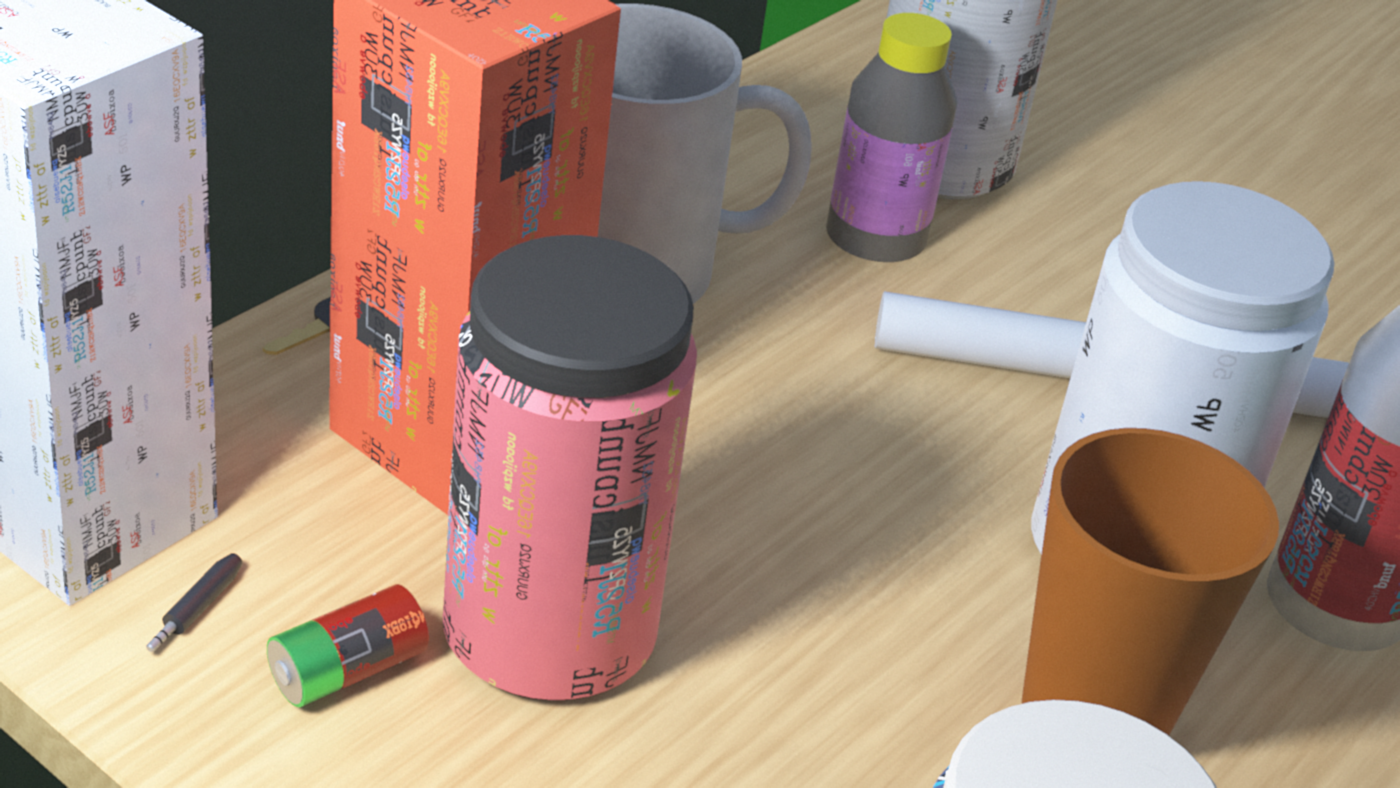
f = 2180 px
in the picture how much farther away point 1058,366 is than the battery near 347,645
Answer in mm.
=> 190 millimetres.
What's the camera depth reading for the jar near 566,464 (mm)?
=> 690 millimetres.
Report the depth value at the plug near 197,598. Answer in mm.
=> 771 millimetres.
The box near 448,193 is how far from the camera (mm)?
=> 747 millimetres.
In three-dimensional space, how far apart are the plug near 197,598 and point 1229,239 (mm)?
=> 385 millimetres.
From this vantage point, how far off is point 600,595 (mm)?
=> 730 millimetres.
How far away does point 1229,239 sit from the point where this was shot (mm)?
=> 767 millimetres.
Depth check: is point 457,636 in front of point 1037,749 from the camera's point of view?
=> No.
